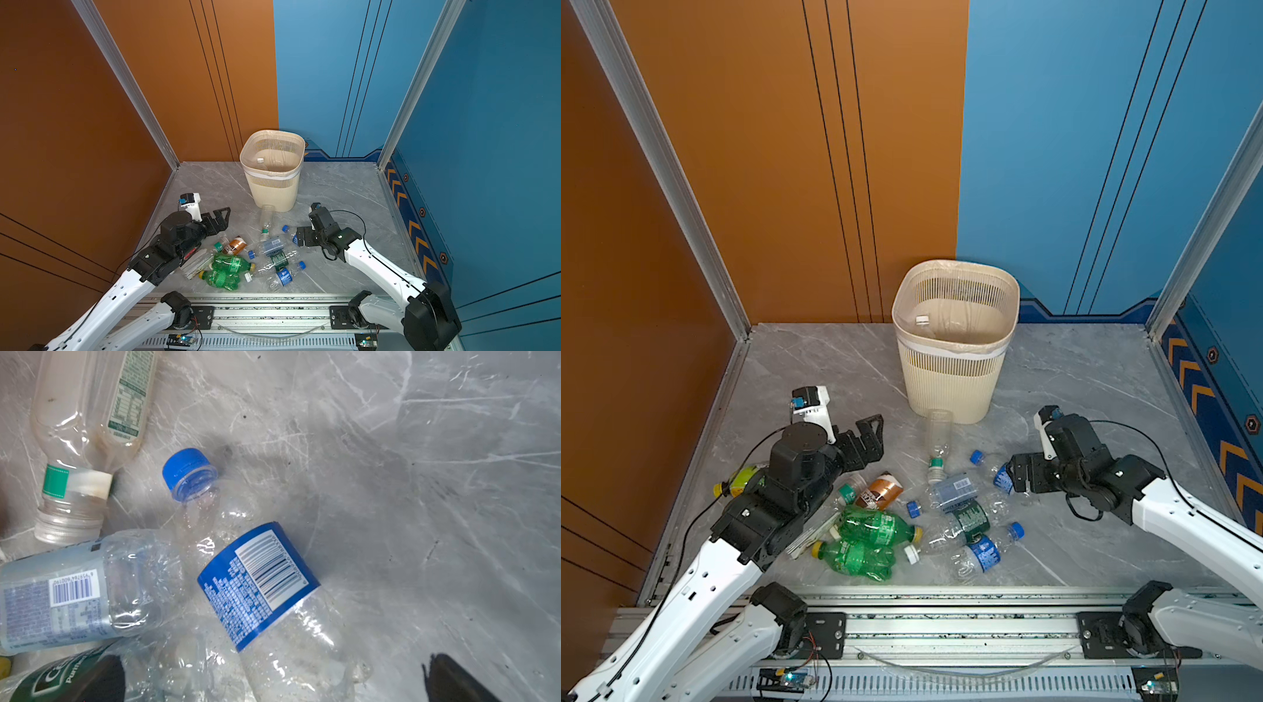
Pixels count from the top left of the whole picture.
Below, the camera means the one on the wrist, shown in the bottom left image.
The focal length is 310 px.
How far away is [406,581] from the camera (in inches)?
7.66

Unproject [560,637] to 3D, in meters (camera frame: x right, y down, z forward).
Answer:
(0.152, 0.055, 0.177)

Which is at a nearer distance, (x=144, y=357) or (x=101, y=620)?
(x=101, y=620)

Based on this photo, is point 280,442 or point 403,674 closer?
point 403,674

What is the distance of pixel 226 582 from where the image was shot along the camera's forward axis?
0.157 metres

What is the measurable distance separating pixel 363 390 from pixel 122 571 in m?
0.185

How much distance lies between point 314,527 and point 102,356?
0.174m

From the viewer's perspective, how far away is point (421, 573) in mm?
193

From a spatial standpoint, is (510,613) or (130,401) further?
(130,401)

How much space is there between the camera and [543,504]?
0.182 meters

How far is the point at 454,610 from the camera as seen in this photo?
0.618 feet

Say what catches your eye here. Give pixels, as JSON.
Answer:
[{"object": "pale-labelled clear bottle", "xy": [58, 603]}]

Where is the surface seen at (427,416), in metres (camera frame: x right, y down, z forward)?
(0.095, -0.068, 0.197)

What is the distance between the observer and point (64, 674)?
0.587 ft

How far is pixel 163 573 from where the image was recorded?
19.2cm

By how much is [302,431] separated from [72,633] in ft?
0.597

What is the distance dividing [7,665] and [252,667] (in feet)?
0.710

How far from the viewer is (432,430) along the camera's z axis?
19.6 cm
